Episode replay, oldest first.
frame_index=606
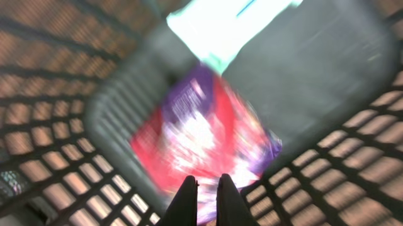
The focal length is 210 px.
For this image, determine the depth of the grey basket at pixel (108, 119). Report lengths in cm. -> 27.8
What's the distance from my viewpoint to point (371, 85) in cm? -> 23.5
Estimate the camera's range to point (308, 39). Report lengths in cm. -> 23.9
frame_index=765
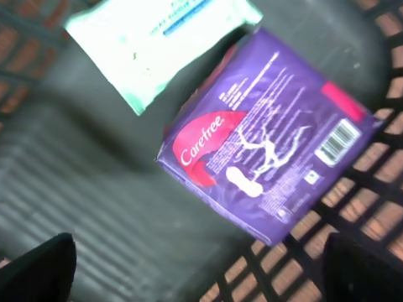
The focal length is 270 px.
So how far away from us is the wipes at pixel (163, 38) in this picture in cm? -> 21.6
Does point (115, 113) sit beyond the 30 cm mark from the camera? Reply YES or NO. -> NO
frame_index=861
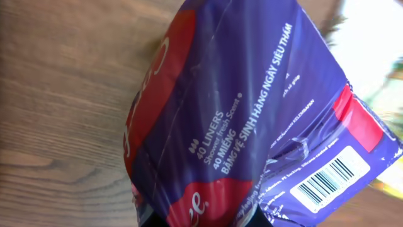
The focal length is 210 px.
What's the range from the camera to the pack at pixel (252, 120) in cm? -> 6.7
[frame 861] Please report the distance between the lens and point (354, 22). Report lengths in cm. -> 18.5
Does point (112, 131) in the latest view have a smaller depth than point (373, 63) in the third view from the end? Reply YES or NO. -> YES
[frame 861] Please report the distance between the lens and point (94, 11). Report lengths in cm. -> 16.9
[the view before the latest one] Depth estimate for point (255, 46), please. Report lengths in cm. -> 17.6
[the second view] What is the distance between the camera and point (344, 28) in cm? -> 23.5
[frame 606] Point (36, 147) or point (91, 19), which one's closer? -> point (91, 19)
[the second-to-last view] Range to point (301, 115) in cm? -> 18.2
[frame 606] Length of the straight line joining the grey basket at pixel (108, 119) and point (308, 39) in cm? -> 27.5
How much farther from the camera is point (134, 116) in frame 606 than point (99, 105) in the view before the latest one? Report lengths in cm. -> 4.1
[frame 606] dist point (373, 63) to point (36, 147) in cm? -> 37.9
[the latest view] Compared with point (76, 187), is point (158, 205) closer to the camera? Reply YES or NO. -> YES
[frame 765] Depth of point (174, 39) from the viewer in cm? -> 21.8
